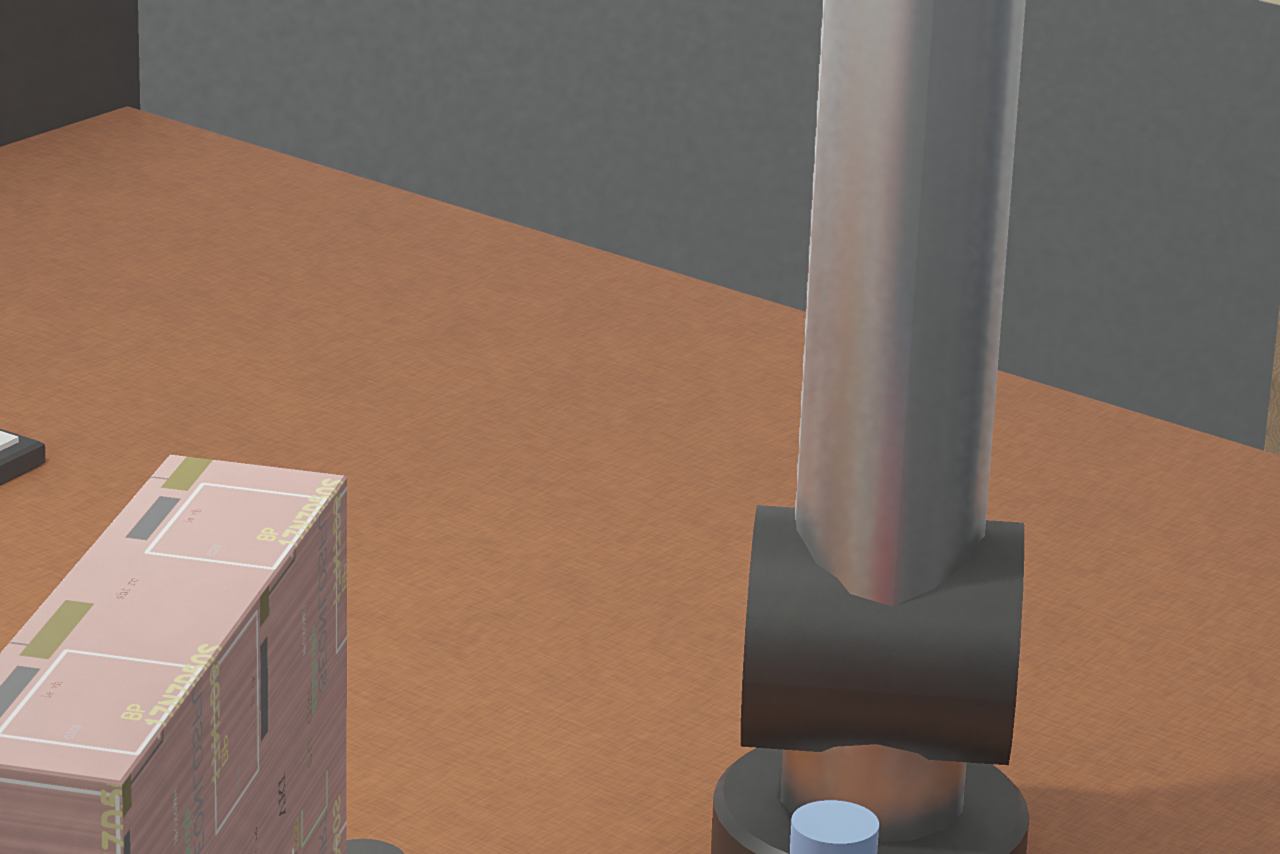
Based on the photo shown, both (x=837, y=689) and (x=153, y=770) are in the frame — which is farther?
(x=837, y=689)

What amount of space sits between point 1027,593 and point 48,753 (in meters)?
0.909

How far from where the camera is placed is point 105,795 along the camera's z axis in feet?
3.074

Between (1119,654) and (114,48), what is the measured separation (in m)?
0.950

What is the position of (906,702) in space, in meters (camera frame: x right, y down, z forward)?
(0.105, 0.109, 1.452)

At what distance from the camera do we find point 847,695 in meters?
1.452

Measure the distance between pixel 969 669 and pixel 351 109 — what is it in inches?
158.83

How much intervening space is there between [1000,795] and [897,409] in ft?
0.660

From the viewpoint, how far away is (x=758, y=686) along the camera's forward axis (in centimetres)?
145.4

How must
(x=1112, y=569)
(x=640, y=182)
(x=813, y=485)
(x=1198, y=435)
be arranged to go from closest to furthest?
(x=813, y=485), (x=1112, y=569), (x=1198, y=435), (x=640, y=182)

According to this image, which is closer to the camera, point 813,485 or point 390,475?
point 813,485

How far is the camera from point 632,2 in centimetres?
595.1

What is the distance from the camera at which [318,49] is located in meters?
5.664

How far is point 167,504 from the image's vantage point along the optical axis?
3.578ft

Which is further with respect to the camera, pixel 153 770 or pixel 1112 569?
pixel 1112 569

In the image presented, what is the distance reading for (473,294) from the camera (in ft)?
7.004

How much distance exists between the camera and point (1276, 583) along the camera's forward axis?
1.810 meters

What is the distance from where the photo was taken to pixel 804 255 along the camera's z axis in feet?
16.078

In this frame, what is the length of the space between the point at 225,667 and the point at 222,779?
3.3cm

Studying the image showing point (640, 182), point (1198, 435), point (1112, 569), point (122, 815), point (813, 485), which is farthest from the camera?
point (640, 182)

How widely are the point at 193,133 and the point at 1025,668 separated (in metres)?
0.870

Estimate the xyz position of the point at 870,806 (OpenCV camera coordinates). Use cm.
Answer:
(9.3, 15.3, 148.3)

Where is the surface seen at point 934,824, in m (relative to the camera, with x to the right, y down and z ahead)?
(0.120, 0.162, 1.497)
